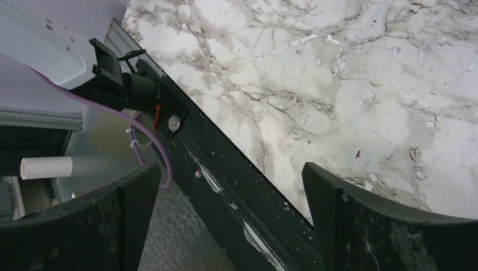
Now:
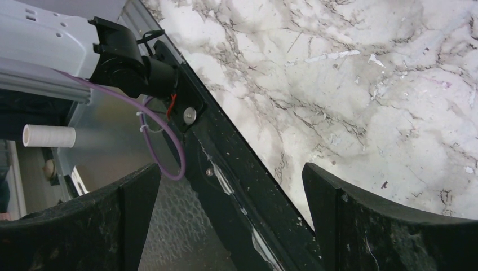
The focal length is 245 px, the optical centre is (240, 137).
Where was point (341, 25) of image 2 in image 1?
[297, 14]
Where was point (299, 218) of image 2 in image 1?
[285, 203]
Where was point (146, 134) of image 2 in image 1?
[136, 148]
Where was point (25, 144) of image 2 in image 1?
[23, 177]
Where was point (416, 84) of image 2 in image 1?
[371, 54]
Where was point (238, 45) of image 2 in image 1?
[210, 50]
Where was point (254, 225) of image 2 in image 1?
[245, 218]
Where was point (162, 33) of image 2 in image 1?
[143, 52]
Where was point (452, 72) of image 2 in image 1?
[400, 37]
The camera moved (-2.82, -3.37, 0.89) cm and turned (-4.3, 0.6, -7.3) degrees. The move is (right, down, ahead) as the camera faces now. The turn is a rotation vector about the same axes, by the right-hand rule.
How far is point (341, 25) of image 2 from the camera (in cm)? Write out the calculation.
In image 1: (297, 14)
Lens distortion: small
Corrected for the turn = (297, 14) rotated by (4.3, -0.6, 7.3) degrees = (313, -1)
Parallax in x = 313 − 341 = -28 px
Pixels from centre = 313 − 240 = 73 px
Depth = (focal length × move right − pixels from centre × move ahead) / parallax = (245 × (-2.82) − 73 × 0.89) / (-28) = (-690.9 − 64.97) / (-28) = -755.87 / (-28) = 27.0 cm
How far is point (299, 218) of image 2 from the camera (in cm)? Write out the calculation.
In image 1: (285, 203)
Lens distortion: small
Corrected for the turn = (285, 203) rotated by (4.3, -0.6, 7.3) degrees = (274, 188)
Parallax in y = 188 − 218 = -30 px
Pixels from centre = 188 − 137 = 51 px
Depth = (focal length × move down − pixels from centre × move ahead) / parallax = (245 × (-3.37) − 51 × 0.89) / (-30) = (-825.65 − 45.39) / (-30) = -871.04 / (-30) = 29.0 cm
